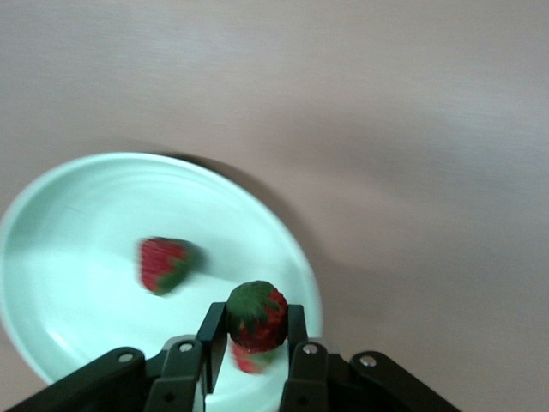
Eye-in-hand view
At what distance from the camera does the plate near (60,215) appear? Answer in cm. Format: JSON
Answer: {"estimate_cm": 20.2}
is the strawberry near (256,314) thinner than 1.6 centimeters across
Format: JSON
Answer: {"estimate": false}
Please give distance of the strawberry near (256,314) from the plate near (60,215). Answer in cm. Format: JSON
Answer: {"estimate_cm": 14.5}
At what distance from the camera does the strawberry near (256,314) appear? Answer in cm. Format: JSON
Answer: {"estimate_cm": 14.0}
